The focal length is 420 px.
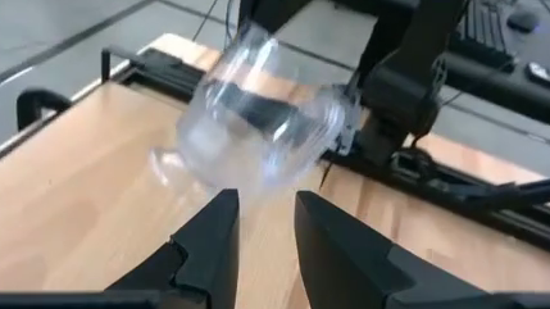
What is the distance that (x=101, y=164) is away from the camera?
269 mm

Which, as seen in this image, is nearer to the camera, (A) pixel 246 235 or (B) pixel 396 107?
(A) pixel 246 235

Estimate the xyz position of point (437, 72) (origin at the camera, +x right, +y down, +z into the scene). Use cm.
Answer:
(18.0, -9.2, 48.0)

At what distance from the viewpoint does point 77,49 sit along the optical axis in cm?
210.7

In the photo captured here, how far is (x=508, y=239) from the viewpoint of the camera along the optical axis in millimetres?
560

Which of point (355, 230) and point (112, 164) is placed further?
point (112, 164)

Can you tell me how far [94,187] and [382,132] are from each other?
402 mm

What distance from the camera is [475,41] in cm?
81.9

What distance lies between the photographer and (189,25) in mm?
2533

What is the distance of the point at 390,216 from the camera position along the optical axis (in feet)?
1.753

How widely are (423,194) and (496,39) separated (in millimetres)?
478

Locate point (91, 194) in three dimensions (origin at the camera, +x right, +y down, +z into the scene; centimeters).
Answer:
(-11.4, 2.5, 24.8)

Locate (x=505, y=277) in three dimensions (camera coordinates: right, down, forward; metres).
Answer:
(0.260, 0.139, 0.507)

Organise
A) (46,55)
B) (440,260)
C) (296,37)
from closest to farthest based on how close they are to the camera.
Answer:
(440,260), (46,55), (296,37)

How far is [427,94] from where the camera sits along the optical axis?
48.1cm

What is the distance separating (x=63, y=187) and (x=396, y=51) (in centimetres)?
38.1

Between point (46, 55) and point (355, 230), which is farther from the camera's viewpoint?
point (46, 55)

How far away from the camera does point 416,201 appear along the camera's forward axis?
56.7 cm

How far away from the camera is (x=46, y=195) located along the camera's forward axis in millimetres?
237

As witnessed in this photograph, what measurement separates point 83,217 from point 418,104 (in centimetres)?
38.1

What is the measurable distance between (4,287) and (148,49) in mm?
525

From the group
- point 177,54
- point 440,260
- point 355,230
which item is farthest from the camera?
point 177,54

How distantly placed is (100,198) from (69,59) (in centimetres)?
208.2
